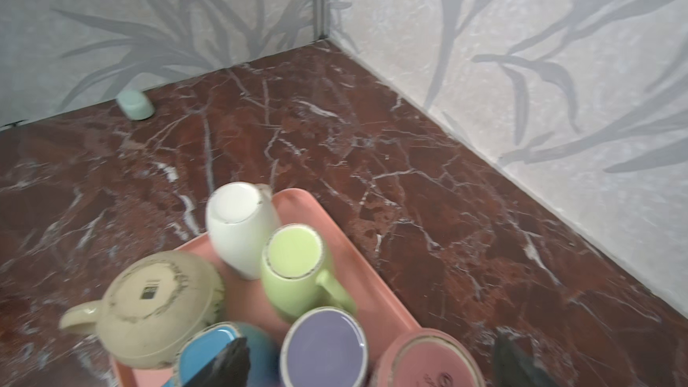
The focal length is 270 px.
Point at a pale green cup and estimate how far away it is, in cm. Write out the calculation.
Pixel: (135, 104)
Edge pixels: (125, 90), (144, 119)
Span in pixels = √((144 − 125)² + (119 − 90)²) = 35 px
Physical span ≈ 5.7 cm
Distance from the camera = focal length × physical span / span in pixels = 270 × 5.7 / 35 = 44.0 cm
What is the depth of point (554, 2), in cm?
38.1
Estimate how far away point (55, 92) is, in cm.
49.5
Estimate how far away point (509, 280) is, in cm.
38.9
